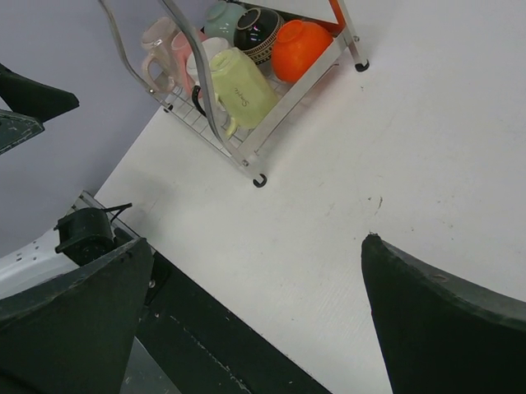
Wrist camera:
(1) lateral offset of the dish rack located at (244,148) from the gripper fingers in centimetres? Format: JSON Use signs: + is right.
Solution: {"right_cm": -2.1}
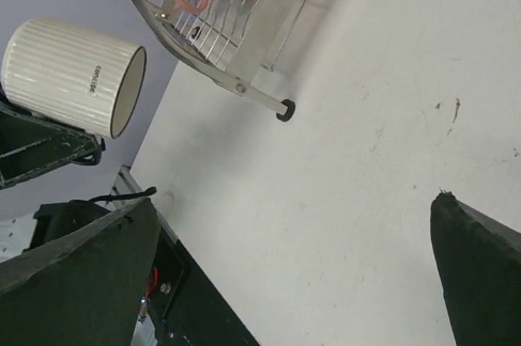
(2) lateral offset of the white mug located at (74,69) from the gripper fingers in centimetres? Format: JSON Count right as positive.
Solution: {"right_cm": -17.7}
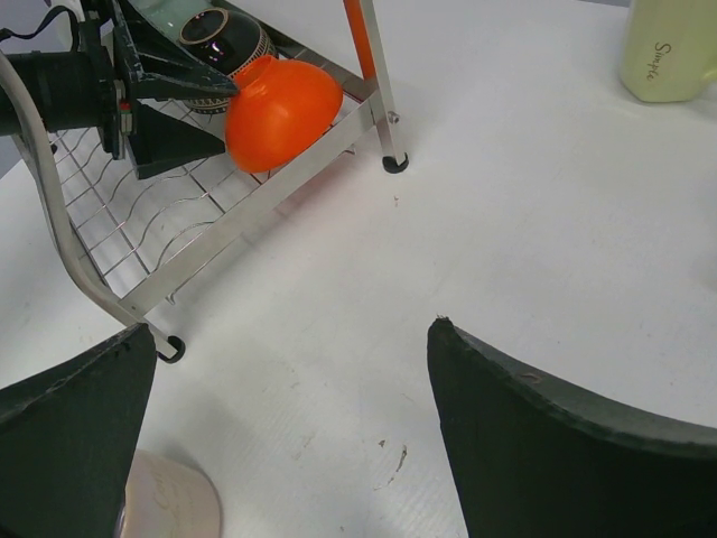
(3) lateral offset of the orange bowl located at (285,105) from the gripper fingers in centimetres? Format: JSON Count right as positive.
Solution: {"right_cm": -0.6}
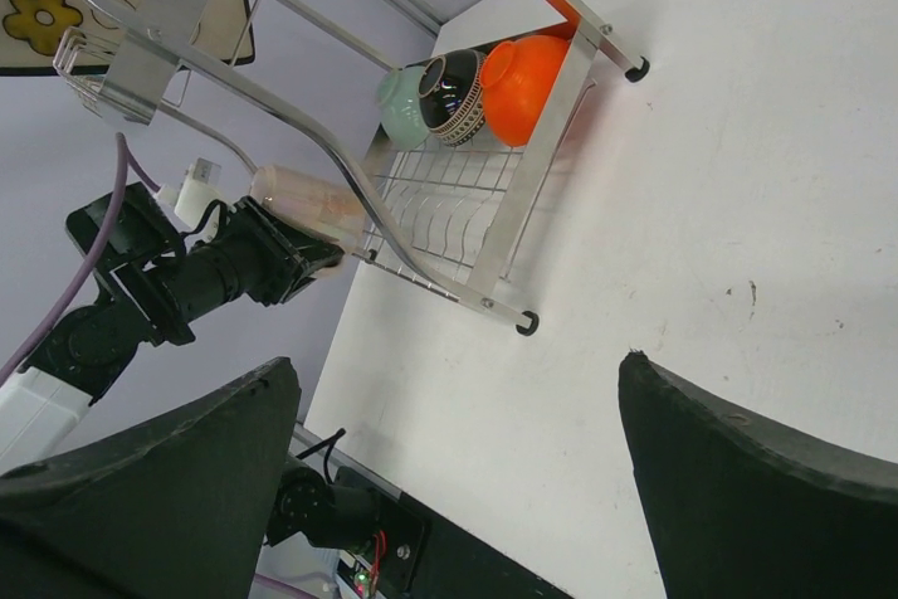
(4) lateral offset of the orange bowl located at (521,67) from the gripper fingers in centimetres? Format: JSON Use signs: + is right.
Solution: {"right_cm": 5.5}
